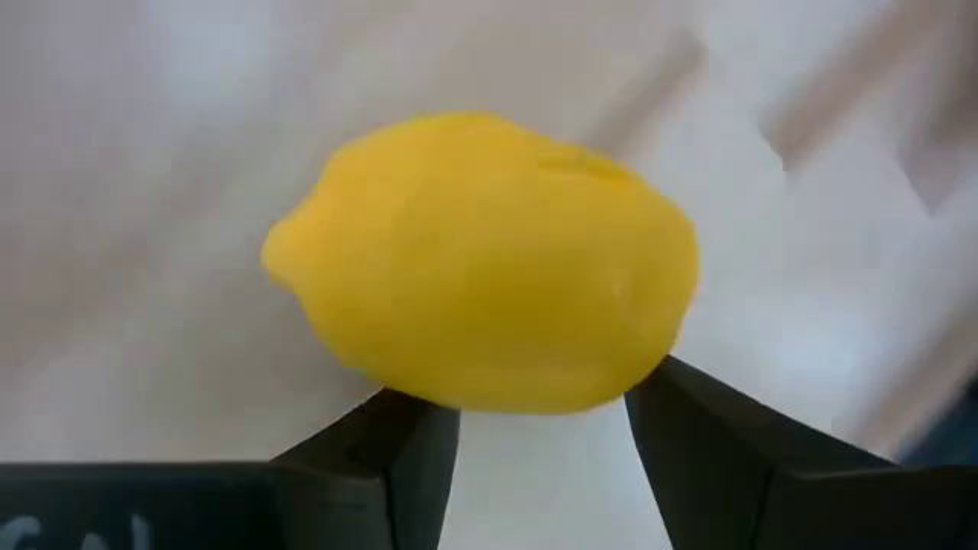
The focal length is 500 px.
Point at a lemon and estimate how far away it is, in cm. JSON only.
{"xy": [489, 291], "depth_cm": 7.8}
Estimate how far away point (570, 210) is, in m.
0.081
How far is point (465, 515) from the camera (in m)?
0.122
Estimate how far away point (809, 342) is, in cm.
13.8
